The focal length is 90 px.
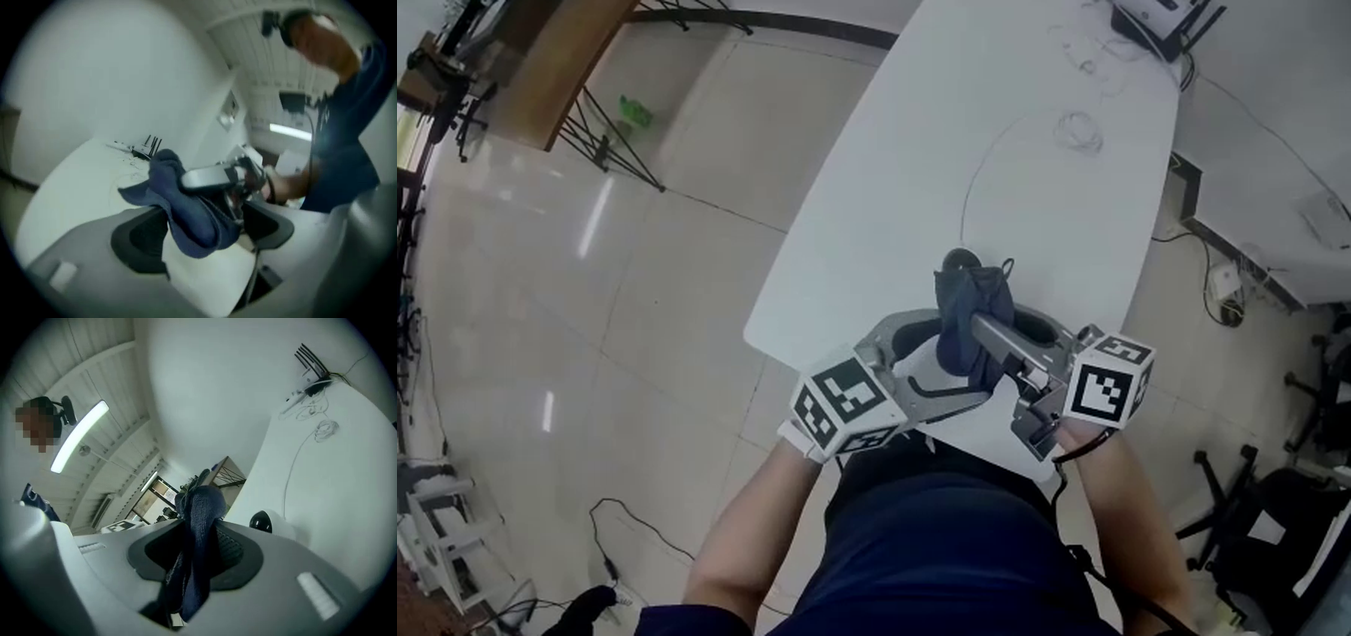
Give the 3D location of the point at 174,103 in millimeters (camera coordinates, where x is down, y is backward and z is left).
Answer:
(-601, -921, 301)

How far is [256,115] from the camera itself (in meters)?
2.32

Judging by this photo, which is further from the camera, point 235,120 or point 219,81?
point 235,120

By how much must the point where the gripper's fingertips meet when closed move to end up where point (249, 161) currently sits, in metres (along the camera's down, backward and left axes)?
(-0.049, -0.025, -0.065)

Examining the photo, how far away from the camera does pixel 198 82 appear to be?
97.8 centimetres

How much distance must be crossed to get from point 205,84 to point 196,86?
0.16 metres

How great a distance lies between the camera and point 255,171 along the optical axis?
0.13m

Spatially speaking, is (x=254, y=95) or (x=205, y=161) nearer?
(x=205, y=161)

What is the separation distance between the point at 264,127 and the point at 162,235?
11.334 feet

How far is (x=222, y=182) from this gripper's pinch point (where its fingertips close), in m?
0.03

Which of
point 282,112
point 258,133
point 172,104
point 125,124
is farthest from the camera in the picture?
point 258,133

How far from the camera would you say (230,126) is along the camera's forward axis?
1.47 metres

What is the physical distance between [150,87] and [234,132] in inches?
56.04

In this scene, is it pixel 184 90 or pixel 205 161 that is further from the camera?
pixel 205 161

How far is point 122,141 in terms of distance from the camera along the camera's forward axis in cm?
71.2

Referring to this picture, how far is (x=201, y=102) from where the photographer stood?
3.719 feet

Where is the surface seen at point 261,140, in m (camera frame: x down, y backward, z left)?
(-0.641, -3.076, -2.211)

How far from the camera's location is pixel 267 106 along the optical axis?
5.910 feet

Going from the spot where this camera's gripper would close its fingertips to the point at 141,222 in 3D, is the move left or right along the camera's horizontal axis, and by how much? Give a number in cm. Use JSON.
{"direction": "left", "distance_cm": 4.3}

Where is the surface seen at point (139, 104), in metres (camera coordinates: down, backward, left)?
(-0.495, -0.692, 0.575)

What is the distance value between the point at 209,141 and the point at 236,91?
3.096 feet

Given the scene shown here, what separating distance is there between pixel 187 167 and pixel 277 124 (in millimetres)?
2756

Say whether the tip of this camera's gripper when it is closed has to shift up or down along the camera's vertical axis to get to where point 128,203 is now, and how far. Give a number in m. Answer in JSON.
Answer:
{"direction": "down", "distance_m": 0.106}

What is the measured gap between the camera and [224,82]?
1179 millimetres

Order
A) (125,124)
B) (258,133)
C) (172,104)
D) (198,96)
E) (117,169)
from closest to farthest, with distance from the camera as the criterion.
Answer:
(117,169), (125,124), (172,104), (198,96), (258,133)

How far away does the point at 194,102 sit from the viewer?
3.517 feet

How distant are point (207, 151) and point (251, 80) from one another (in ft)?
5.41
